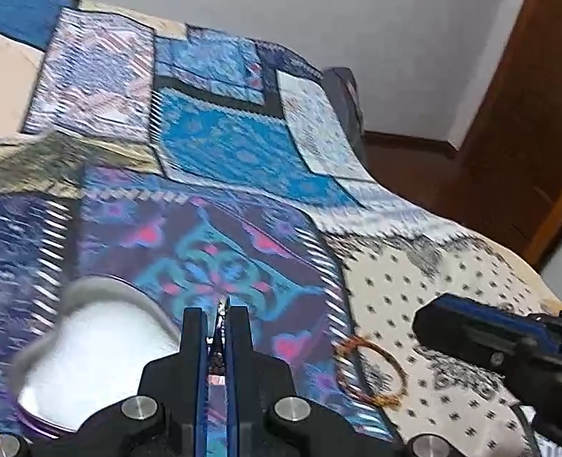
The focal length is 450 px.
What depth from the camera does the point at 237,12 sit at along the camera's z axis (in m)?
1.393

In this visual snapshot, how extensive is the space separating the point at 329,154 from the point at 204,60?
0.258 metres

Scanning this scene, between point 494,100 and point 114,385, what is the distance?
221.1 centimetres

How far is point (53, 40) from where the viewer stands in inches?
22.41

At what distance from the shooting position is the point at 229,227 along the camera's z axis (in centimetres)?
33.5

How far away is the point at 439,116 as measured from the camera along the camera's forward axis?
6.987 feet

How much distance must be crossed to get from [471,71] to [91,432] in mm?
2335

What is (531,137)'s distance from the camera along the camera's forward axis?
1775mm

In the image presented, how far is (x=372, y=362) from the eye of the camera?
31.3cm

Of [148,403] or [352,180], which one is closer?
[148,403]

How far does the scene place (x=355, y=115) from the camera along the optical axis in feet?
5.309

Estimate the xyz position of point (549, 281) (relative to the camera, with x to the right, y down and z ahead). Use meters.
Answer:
(0.817, 0.165, 1.159)

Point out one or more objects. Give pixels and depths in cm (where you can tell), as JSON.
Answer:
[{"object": "bedspread", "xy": [203, 149]}, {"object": "heart-shaped purple jewelry box", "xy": [87, 366], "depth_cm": 20.1}, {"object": "orange-brown bracelet", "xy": [369, 369]}]

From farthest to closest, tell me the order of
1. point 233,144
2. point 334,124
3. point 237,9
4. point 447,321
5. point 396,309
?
point 237,9 → point 334,124 → point 233,144 → point 396,309 → point 447,321

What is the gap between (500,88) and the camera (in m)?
1.916

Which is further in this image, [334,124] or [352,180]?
[334,124]

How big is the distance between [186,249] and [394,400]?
0.596 ft

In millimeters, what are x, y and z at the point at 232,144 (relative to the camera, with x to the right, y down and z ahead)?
(-67, -117, 607)
